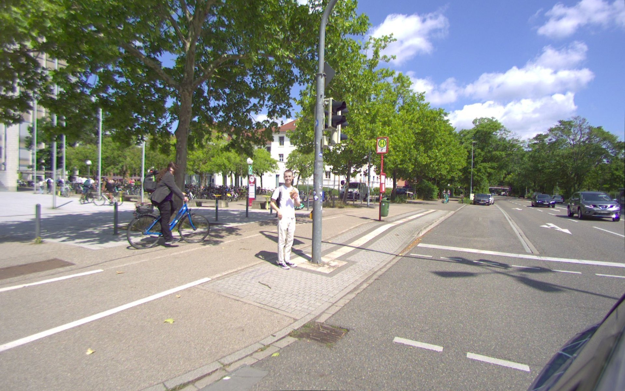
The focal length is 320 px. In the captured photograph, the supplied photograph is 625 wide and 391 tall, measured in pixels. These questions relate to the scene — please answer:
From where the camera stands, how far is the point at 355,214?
594 inches

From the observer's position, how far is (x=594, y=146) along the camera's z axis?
2233 inches

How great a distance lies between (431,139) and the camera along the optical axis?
30143 millimetres

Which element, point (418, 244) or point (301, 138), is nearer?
point (418, 244)

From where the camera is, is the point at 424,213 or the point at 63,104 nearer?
the point at 63,104

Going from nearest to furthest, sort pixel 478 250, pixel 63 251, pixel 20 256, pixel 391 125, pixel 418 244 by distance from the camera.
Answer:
pixel 20 256 < pixel 63 251 < pixel 478 250 < pixel 418 244 < pixel 391 125

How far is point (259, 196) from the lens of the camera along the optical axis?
36465 mm

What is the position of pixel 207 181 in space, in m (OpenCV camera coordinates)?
(-15.51, -1.46, 49.61)

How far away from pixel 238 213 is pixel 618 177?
87.8m

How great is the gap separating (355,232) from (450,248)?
2.73 meters

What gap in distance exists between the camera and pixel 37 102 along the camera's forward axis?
9.05m

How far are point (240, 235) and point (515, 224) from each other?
14.0 m

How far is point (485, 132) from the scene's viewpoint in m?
62.3

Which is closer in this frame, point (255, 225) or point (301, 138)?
point (255, 225)

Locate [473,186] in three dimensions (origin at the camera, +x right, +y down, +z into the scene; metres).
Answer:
(24.15, -0.80, 47.13)

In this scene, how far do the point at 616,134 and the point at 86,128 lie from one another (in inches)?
3074

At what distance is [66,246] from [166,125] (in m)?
7.68

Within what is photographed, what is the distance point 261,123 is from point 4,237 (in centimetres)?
812

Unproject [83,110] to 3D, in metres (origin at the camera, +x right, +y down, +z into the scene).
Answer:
(-6.50, -2.26, 9.35)

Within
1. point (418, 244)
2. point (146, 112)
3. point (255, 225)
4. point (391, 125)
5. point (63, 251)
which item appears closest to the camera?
point (63, 251)

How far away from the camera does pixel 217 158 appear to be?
86.0 ft

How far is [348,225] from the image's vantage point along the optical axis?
1106 cm

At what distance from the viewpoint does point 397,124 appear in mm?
21980
